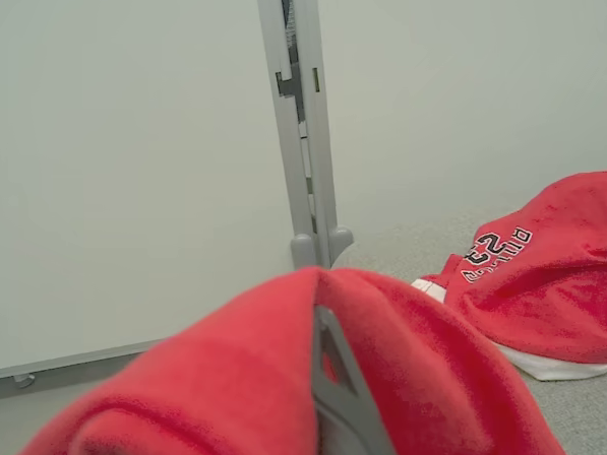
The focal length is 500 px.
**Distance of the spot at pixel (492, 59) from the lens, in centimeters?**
About 80.3 centimeters.

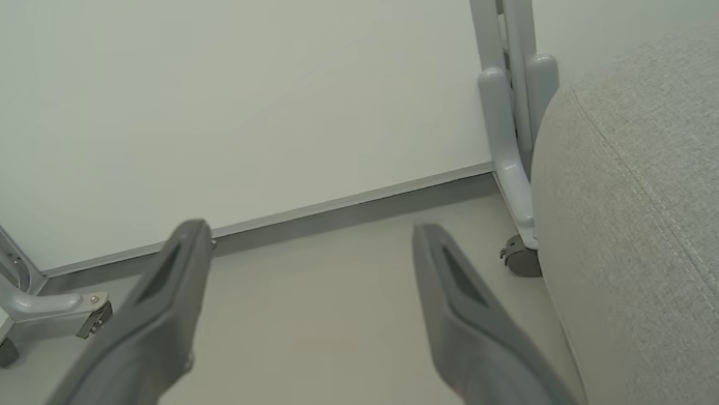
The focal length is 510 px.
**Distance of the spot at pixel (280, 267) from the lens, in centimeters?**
About 90.8 centimeters.

